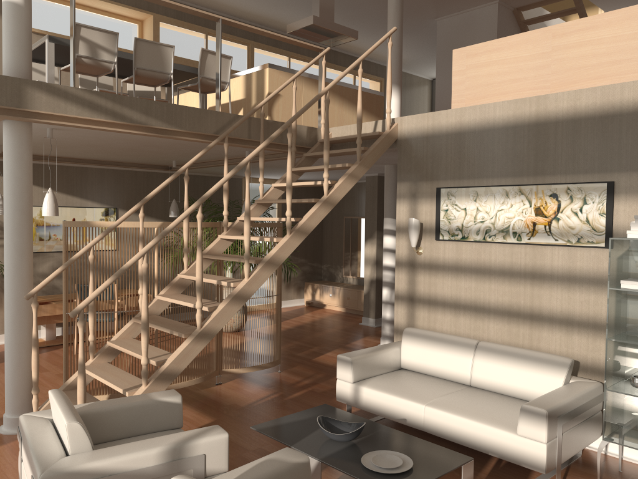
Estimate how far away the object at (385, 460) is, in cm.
314.7
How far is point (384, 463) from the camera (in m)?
3.14
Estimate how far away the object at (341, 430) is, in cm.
349.2
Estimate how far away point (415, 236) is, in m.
5.17
